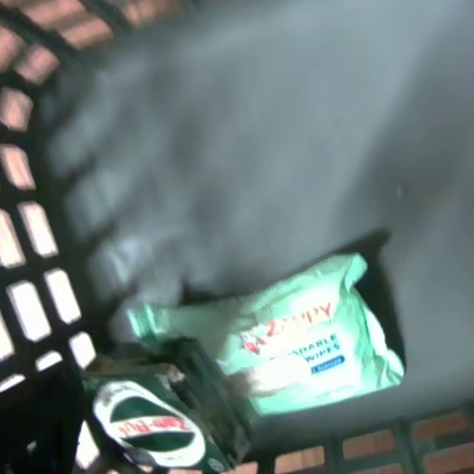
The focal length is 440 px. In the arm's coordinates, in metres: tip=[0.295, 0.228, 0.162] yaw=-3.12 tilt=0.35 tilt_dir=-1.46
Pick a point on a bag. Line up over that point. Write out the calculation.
Bag: at (291, 337)
Where the gripper would land: (296, 269)
Offset right in the picture ≈ -0.002 m
Offset up in the picture ≈ -0.026 m
Picture right, in the arm's axes = (cos(yaw), sin(yaw)) = (cos(-3.12), sin(-3.12)) = (-1.000, -0.022)
Picture up, in the arm's axes = (-sin(yaw), cos(yaw)) = (0.022, -1.000)
Move = offset right · picture right + offset up · picture up = -0.002 · (-1.000, -0.022) + (-0.026) · (0.022, -1.000) = (0.001, 0.026) m
Target = tip + move = (0.295, 0.228) + (0.001, 0.026) = (0.296, 0.254) m
Distance to move = √(0.001² + 0.026²) = 0.026 m
Already lined up (within 0.02 m)? 0.026 ≥ 0.02, so no
